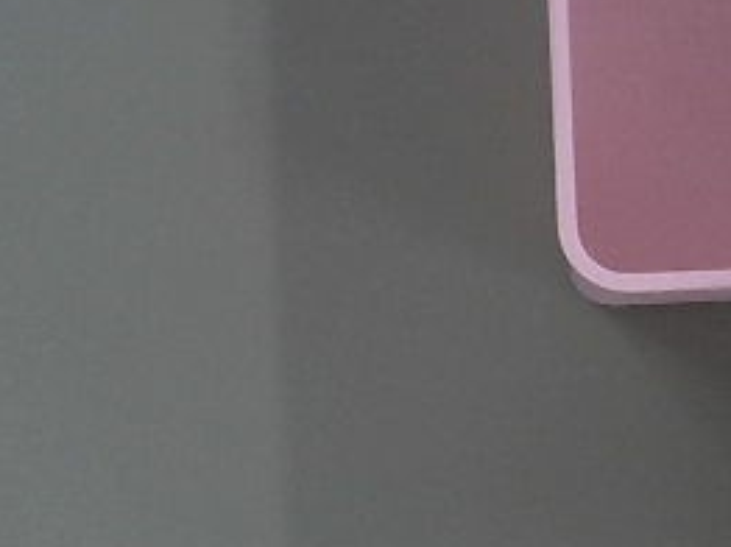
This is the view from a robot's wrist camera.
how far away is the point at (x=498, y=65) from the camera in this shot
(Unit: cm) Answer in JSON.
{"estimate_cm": 39.2}
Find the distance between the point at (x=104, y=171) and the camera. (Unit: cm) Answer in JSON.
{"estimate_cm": 39.9}
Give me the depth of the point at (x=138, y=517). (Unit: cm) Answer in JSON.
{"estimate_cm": 38.3}
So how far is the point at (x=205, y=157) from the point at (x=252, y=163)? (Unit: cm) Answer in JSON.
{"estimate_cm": 1.5}
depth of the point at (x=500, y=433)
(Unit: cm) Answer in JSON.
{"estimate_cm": 37.6}
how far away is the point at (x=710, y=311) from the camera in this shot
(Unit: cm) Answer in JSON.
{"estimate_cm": 37.5}
